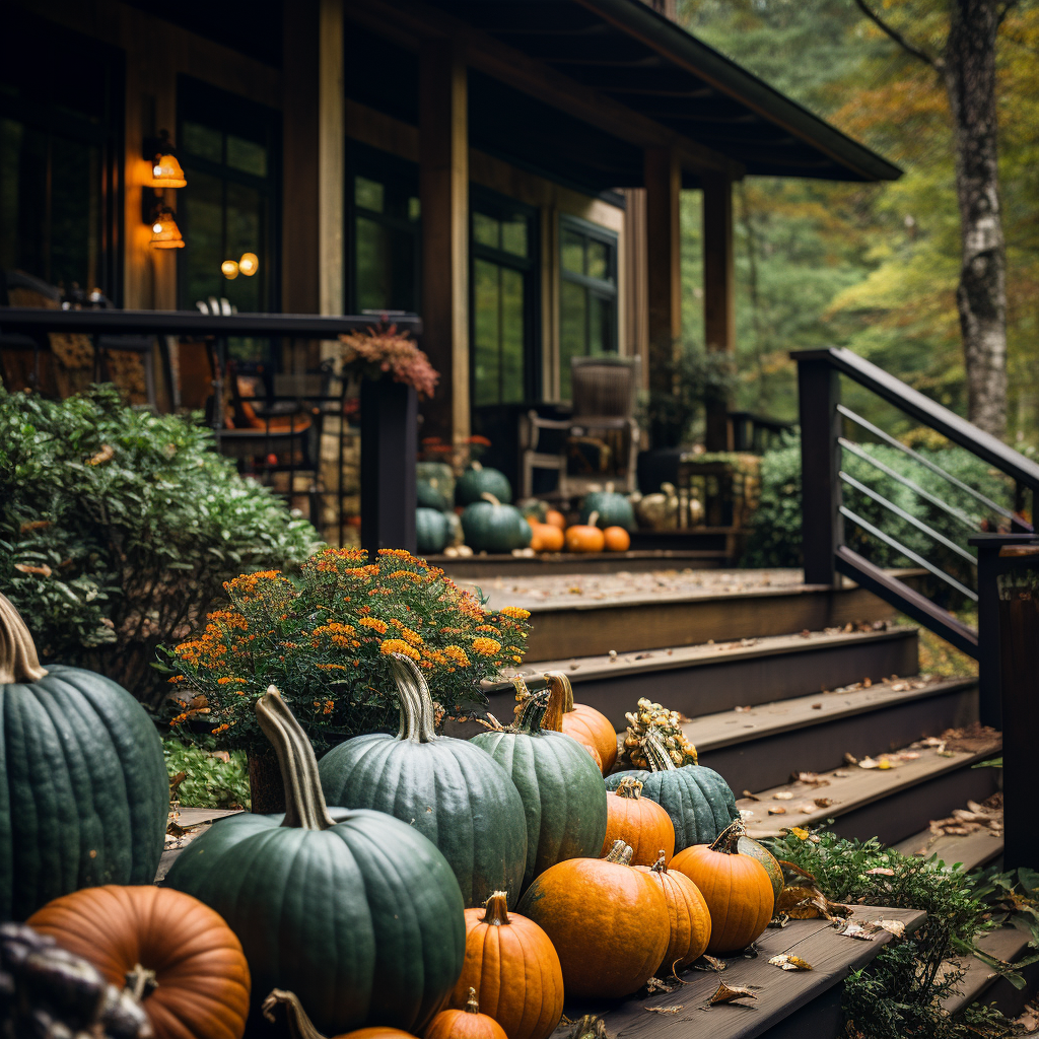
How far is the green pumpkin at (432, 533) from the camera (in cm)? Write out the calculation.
Edge pixels: (432, 508), (432, 554)
True size ≈ 28.5 cm
Apparent size = 554 - 508 = 46 px
Focal length ≈ 1000 px
Depth = focal length × true size / apparent size = 1000 × 28.5 / 46 = 619.6 cm
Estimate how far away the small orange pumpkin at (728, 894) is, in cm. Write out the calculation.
Edge pixels: (696, 844), (745, 947)
True size ≈ 24.3 cm
Apparent size = √((745 - 696)² + (947 - 844)²) = 114 px
Depth = focal length × true size / apparent size = 1000 × 24.3 / 114 = 213.2 cm
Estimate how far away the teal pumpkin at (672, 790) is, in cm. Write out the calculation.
Edge pixels: (606, 790), (730, 790)
True size ≈ 30.1 cm
Apparent size = 730 - 606 = 124 px
Depth = focal length × true size / apparent size = 1000 × 30.1 / 124 = 242.7 cm
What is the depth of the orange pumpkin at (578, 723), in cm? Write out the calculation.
Edge pixels: (543, 674), (617, 753)
True size ≈ 29.1 cm
Apparent size = √((617 - 543)² + (753 - 674)²) = 108 px
Depth = focal length × true size / apparent size = 1000 × 29.1 / 108 = 269.4 cm
